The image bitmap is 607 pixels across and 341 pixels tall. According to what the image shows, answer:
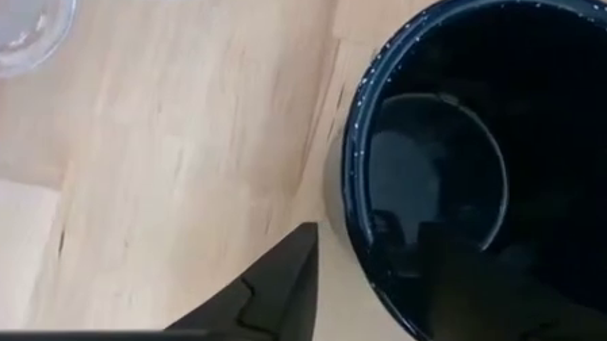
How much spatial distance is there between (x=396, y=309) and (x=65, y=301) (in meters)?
0.141

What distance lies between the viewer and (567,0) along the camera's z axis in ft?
0.357

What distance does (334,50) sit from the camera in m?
0.194

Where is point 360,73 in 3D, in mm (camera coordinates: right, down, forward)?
(26, -43, 194)

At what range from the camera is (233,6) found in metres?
0.191

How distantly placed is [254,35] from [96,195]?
9.3 cm

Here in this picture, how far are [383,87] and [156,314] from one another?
0.135 meters

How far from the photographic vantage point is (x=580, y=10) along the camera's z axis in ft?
0.358

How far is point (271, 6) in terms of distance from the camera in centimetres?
19.2

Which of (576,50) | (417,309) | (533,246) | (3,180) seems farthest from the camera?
(3,180)

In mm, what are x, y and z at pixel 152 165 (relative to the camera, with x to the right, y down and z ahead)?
(-62, -2, 184)

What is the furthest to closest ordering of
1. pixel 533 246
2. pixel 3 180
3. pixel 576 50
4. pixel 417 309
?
pixel 3 180
pixel 533 246
pixel 576 50
pixel 417 309

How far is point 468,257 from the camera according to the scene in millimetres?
82

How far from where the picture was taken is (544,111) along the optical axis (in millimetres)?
151

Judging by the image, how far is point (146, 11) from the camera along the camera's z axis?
7.38 inches

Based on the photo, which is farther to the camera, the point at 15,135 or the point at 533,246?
the point at 15,135

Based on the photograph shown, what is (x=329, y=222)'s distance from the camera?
18.9 centimetres

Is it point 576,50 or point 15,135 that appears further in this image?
point 15,135

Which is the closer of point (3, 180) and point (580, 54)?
point (580, 54)

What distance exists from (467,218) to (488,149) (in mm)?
31

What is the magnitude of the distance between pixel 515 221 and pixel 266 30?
0.132m

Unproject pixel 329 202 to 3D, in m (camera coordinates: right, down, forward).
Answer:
(0.011, 0.014, 0.190)

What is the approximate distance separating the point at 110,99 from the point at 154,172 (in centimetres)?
3.5
